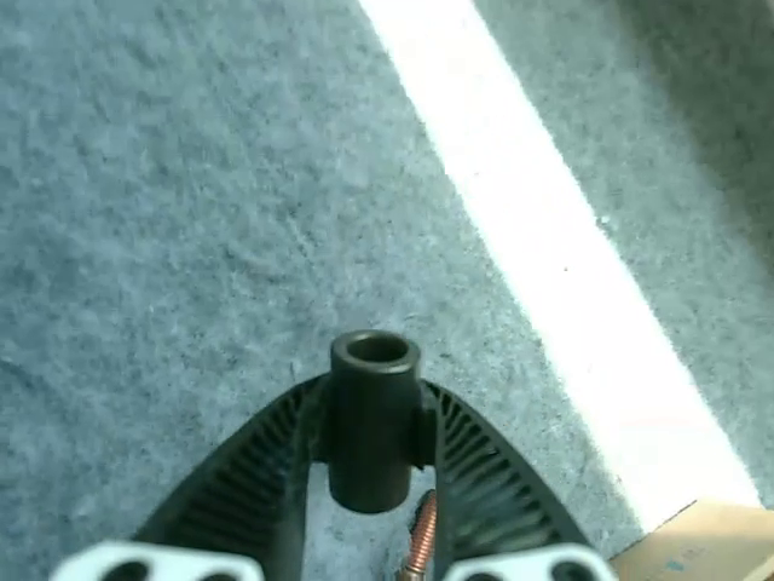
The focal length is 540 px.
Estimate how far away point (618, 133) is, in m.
0.265
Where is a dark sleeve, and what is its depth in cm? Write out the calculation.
Position in the image: (373, 437)
Edge pixels: (375, 329), (375, 512)
Apparent span = 512 - 329 = 183 px
Physical span ~ 4.1 cm
Distance from the camera = focal length * physical span / apparent span = 540 * 4.1 / 183 = 12.1 cm
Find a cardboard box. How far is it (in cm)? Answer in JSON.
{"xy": [700, 548], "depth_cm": 21.1}
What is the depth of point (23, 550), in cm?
16.6
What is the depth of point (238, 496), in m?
0.088
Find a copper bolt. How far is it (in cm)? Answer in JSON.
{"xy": [417, 548], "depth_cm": 19.8}
